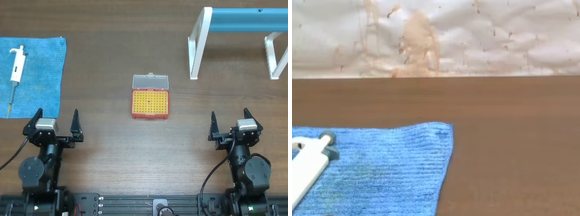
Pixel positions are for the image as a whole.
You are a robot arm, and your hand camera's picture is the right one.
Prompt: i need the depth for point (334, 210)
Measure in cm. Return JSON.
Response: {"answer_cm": 34.6}

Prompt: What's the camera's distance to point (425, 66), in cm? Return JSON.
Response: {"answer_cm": 61.9}

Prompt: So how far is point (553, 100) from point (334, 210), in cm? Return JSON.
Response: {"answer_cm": 34.1}

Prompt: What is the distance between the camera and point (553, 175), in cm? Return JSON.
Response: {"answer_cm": 35.7}

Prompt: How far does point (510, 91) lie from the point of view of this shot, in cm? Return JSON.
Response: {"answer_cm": 54.6}

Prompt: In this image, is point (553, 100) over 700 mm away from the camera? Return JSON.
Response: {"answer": false}

